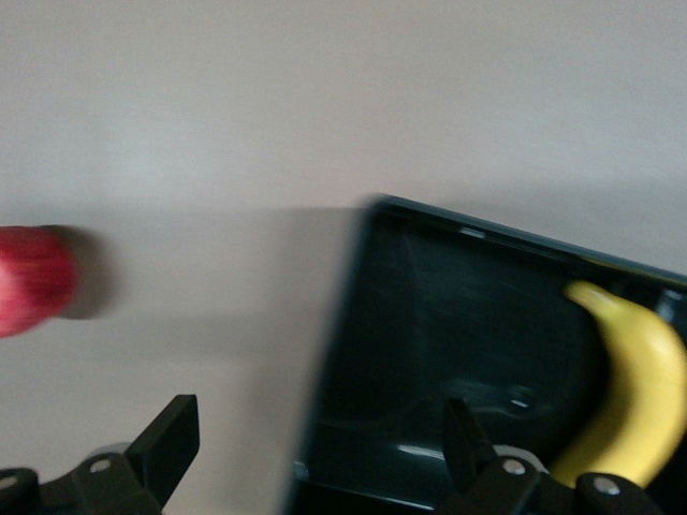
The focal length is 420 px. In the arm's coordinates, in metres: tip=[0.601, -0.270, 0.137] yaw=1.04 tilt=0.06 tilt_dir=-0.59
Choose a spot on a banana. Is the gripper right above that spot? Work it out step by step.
Banana: pixel (630, 437)
Where the gripper would land: (333, 319)
Error right in the image ≈ 0.197 m
Error up in the image ≈ -0.072 m
Image right, in the arm's axes = (cos(yaw), sin(yaw)) = (cos(1.04), sin(1.04)) = (0.506, 0.862)
Image up, in the arm's axes = (-sin(yaw), cos(yaw)) = (-0.862, 0.506)
Move = error right × image right + error up × image up = 0.197 × (0.506, 0.862) + (-0.072) × (-0.862, 0.506) = (0.162, 0.133) m
Target = tip + move = (0.601, -0.270) + (0.162, 0.133) = (0.763, -0.137) m
Length of the move = √(0.162² + 0.133²) = 0.210 m
Lined up (within 0.02 m)? 0.210 ≥ 0.02, so no
